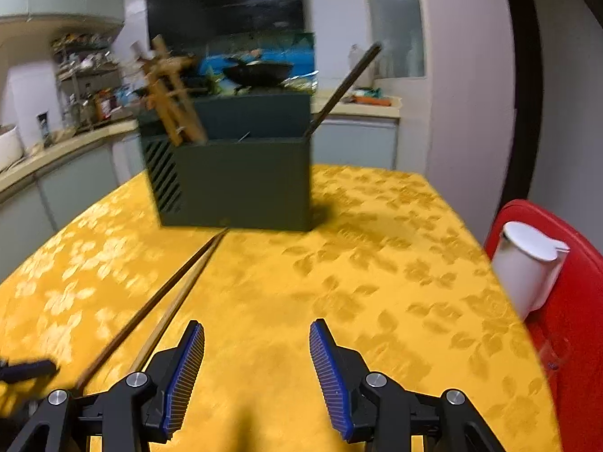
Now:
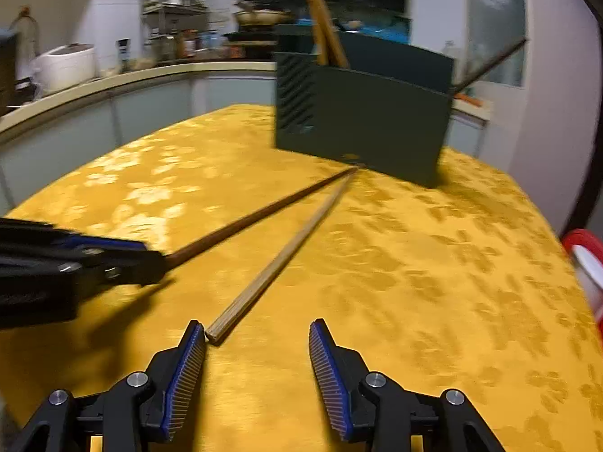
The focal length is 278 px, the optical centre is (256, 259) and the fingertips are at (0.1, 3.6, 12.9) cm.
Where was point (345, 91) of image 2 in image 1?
[203, 165]
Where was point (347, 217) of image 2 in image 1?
[203, 300]
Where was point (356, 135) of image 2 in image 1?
[223, 203]
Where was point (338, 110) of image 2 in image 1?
[201, 184]
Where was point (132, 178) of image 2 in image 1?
[47, 285]
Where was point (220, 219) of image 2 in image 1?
[106, 323]
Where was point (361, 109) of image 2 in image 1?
[221, 178]
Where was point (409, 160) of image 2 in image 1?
[277, 213]
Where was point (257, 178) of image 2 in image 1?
[139, 270]
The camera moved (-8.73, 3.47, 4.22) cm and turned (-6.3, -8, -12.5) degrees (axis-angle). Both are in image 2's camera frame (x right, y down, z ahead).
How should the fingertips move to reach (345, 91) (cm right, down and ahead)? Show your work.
Match in image 1: (203, 165)
Lens distortion: too large to triangulate
Depth by eye ≈ 24.7 cm
Right of the camera ≈ 9.5 cm
Down from the camera ≈ -18.1 cm
From the fingertips = (right, down, depth) − fingertips = (9.5, -18.1, 24.7) − (0.1, 3.6, 12.9) = (9.4, -21.7, 11.8) cm
If I closed now, would that point be between the fingertips? no
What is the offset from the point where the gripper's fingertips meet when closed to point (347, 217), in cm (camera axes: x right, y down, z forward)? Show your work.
Match in image 1: (203, 300)
Lens distortion: small
With the camera's turn undone = (203, 300) rotated by (6.3, 8, 12.5) degrees = (238, 261)
Disparity in x = 238 − 347 = -109 px
Pixels from centre = 238 − 256 = -18 px
Depth = (focal length × move right − pixels from centre × move ahead) ÷ disparity = (278 × (-8.73) − (-18) × 4.22) ÷ (-109) = (-2426.94 − (-75.96)) ÷ (-109) = -2350.98 ÷ (-109) = 21.6 cm
Right of the camera ≈ 7.4 cm
Down from the camera ≈ -3.4 cm
From the fingertips = (right, down, depth) − fingertips = (7.4, -3.4, 21.6) − (0.1, 3.6, 12.9) = (7.3, -7.0, 8.7) cm
If I closed now, would that point be between the fingertips? no
